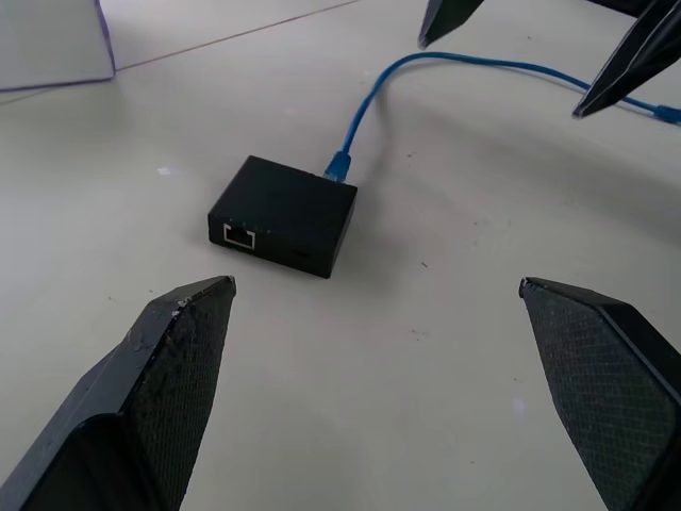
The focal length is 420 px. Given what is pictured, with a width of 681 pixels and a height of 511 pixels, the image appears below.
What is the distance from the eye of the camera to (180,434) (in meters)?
0.07

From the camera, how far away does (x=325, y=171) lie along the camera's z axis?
0.719 ft

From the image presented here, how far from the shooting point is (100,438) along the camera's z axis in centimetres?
5.5

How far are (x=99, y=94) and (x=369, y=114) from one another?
0.16m

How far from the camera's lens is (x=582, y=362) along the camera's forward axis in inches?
3.00

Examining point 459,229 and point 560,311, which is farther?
point 459,229

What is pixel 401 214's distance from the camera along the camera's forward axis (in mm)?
217

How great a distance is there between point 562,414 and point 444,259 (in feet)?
0.40

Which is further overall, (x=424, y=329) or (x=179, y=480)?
(x=424, y=329)

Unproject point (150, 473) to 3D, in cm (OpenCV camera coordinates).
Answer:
(-2.8, 3.2, 6.1)

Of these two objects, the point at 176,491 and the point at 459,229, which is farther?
the point at 459,229

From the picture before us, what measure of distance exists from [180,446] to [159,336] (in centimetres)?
1.9

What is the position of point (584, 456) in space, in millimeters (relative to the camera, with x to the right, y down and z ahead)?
(45, 36, 76)

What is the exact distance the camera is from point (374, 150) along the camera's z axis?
0.25 m

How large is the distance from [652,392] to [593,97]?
12.2 cm

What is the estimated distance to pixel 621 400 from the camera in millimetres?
66

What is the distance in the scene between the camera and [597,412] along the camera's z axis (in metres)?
0.07
